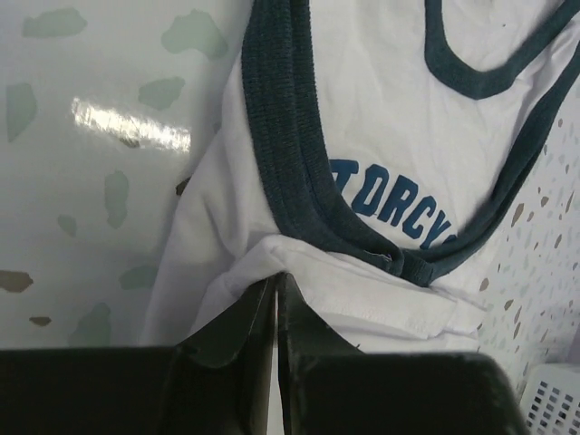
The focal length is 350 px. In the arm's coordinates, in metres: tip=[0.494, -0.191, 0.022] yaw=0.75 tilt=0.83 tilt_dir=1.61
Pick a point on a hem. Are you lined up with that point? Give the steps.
Hem: at (362, 300)
Where the gripper would land if lowered straight down: (269, 274)
Gap right in the image ≈ 0.047 m
Gap up in the image ≈ -0.022 m
Image right, in the arm's axes = (cos(yaw), sin(yaw)) = (cos(0.75), sin(0.75)) = (0.732, 0.682)
Image up, in the arm's axes = (-sin(yaw), cos(yaw)) = (-0.682, 0.732)
Move = gap right · image right + gap up · image up = 0.047 · (0.732, 0.682) + (-0.022) · (-0.682, 0.732) = (0.049, 0.016) m
Target = tip + move = (0.494, -0.191) + (0.049, 0.016) = (0.543, -0.175) m
Distance to move = √(0.049² + 0.016²) = 0.052 m
Lined up (within 0.02 m)? 0.052 ≥ 0.02, so no
